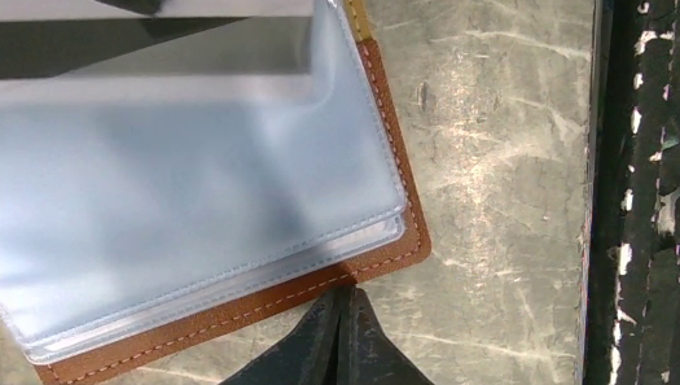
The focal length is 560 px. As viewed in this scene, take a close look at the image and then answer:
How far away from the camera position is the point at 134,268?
124 millimetres

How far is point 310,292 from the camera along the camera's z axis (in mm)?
141

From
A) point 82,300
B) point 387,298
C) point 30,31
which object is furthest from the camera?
point 387,298

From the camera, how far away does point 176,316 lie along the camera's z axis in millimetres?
134

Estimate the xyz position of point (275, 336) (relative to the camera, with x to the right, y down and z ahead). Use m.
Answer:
(-0.018, 0.039, 0.152)

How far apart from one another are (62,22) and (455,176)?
0.303 feet

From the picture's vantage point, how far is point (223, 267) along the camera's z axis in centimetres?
12.9

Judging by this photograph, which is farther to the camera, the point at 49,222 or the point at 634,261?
the point at 634,261

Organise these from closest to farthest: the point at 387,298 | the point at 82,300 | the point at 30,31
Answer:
the point at 30,31, the point at 82,300, the point at 387,298

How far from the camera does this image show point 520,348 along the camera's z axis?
165mm

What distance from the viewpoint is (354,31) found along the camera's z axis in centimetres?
12.5

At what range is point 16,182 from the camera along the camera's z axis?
114 millimetres

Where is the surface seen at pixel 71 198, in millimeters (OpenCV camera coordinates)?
(-55, 1, 117)

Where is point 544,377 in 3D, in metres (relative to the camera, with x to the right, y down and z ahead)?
(0.065, 0.058, 0.170)

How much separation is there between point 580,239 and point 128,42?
0.407 feet

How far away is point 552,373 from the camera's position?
0.556 feet

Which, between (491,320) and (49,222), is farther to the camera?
(491,320)

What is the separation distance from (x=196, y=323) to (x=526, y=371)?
101 millimetres

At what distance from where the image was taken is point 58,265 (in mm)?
121

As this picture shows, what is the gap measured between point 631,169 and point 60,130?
0.139 meters

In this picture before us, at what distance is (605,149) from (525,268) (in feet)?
0.127

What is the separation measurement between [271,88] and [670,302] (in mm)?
137

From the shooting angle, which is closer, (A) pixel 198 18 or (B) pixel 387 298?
(A) pixel 198 18
